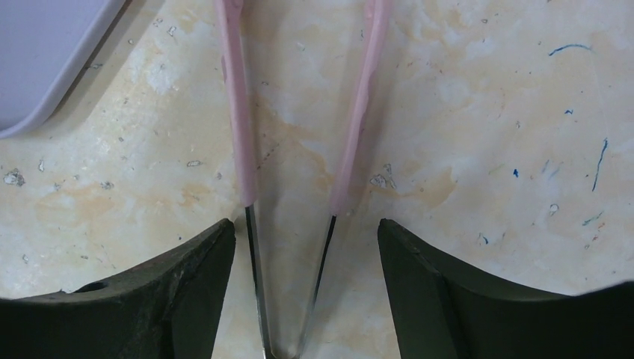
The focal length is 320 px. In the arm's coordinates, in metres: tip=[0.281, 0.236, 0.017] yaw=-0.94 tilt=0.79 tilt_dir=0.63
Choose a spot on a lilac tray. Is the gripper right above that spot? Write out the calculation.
Lilac tray: at (54, 29)
Where the gripper would land: (308, 224)
Offset right in the picture ≈ -0.112 m
Offset up in the picture ≈ 0.087 m
Picture right, in the arm's axes = (cos(yaw), sin(yaw)) = (cos(-0.94), sin(-0.94)) = (0.590, -0.808)
Picture up, in the arm's axes = (-sin(yaw), cos(yaw)) = (0.808, 0.590)
Move = offset right · picture right + offset up · picture up = -0.112 · (0.590, -0.808) + 0.087 · (0.808, 0.590) = (0.004, 0.142) m
Target = tip + move = (0.281, 0.236) + (0.004, 0.142) = (0.285, 0.378) m
Length of the move = √(0.004² + 0.142²) = 0.142 m
Lined up (within 0.02 m)? 0.142 ≥ 0.02, so no
